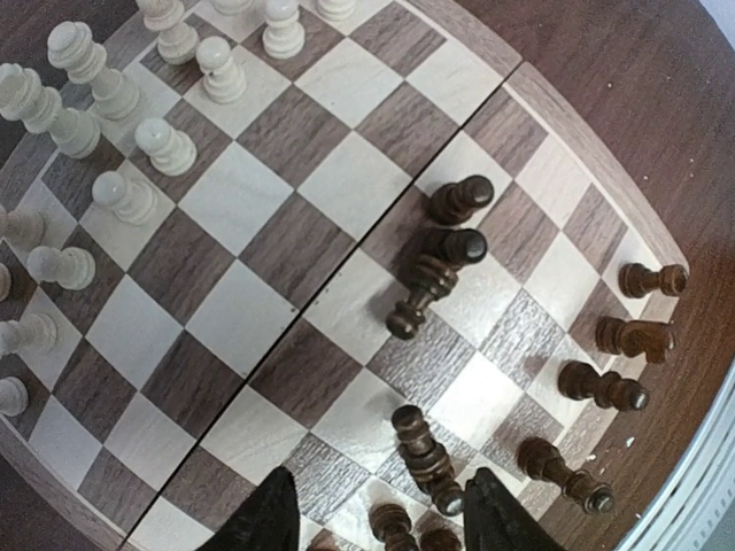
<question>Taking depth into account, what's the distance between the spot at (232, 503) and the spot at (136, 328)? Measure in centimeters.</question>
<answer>7.4</answer>
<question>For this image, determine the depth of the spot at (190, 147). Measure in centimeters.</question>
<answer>11.6</answer>
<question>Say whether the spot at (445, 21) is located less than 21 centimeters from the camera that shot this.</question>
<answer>Yep</answer>
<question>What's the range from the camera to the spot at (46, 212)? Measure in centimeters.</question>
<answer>11.1</answer>
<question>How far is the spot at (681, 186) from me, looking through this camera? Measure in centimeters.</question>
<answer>19.5</answer>
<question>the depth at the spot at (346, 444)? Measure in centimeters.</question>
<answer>13.2</answer>
